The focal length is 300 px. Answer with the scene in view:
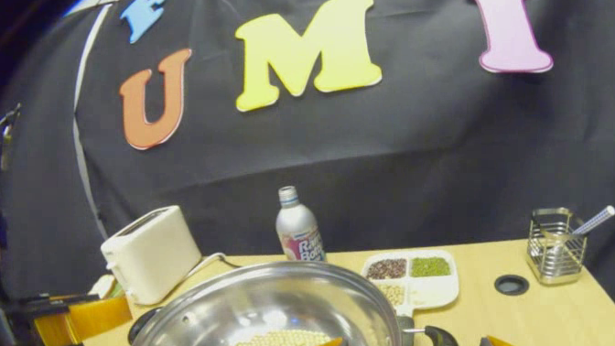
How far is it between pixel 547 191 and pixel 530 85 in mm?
287

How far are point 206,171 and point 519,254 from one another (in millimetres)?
792

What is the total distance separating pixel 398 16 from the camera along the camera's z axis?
1.920ft

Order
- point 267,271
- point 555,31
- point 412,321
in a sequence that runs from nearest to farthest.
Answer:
1. point 412,321
2. point 267,271
3. point 555,31

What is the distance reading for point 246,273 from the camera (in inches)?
13.21

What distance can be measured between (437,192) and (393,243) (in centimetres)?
18.1

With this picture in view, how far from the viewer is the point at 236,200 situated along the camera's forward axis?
798 mm

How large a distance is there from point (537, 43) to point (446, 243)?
1.968 feet

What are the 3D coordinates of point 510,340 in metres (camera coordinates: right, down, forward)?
(0.222, 0.216, 0.226)

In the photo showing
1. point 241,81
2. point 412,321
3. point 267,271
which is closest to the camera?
point 412,321

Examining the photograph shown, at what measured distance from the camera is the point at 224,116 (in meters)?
0.77

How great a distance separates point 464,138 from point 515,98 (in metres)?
0.16

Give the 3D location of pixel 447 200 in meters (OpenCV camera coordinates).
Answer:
(0.314, 0.067, 0.610)

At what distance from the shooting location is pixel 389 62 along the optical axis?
61.0 centimetres

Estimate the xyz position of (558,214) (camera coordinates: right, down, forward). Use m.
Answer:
(0.410, 0.061, 0.354)

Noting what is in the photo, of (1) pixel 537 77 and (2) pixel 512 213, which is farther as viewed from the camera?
(2) pixel 512 213

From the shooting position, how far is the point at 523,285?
0.32m

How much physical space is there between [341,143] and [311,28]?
1.151ft

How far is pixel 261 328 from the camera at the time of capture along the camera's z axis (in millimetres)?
305

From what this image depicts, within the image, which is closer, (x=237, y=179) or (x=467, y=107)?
(x=467, y=107)

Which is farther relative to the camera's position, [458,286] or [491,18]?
[491,18]

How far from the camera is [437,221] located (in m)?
0.63

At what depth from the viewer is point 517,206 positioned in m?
0.54
